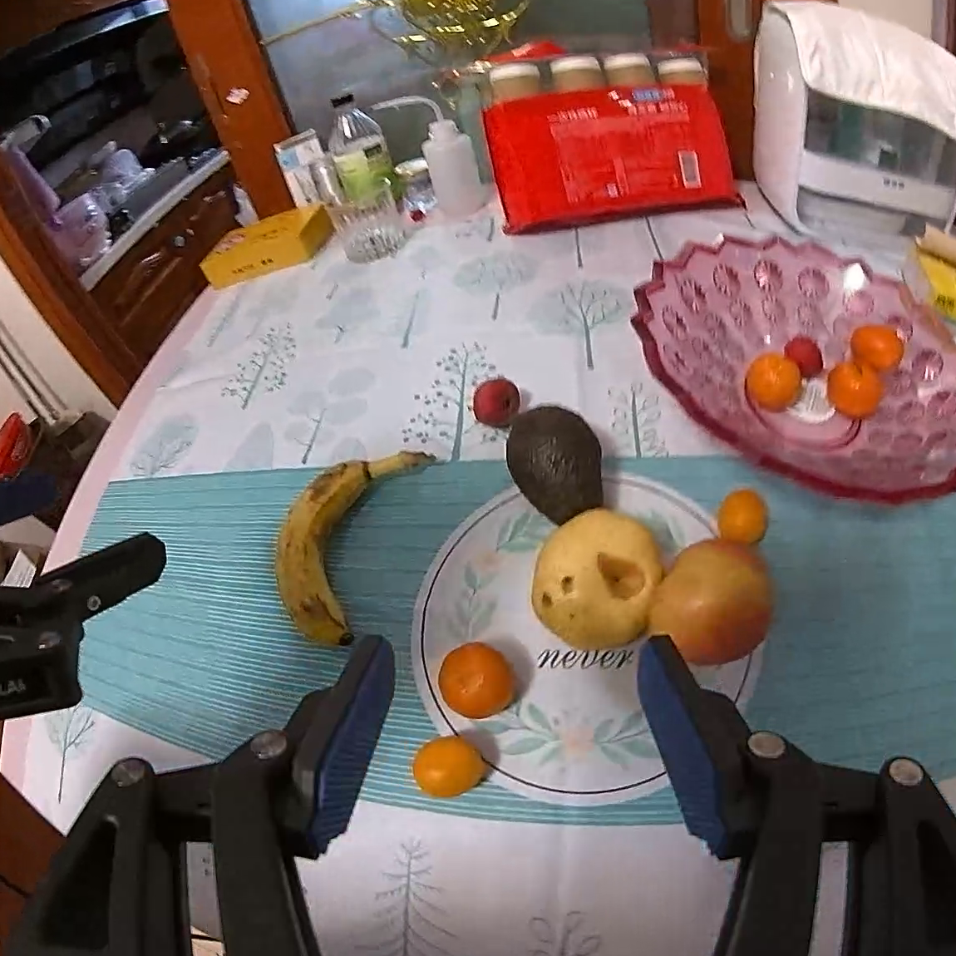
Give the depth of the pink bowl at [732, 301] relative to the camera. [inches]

14.5

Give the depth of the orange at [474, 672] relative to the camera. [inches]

9.6

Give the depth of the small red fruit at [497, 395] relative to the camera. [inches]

13.7

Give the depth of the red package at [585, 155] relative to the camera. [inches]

17.4

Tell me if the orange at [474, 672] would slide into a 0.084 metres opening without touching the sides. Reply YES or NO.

YES

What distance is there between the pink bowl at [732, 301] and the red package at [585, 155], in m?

0.245

